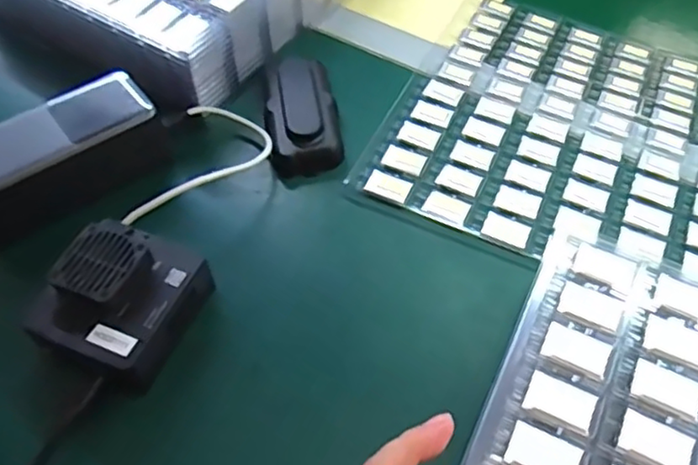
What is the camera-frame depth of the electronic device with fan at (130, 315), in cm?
36.0
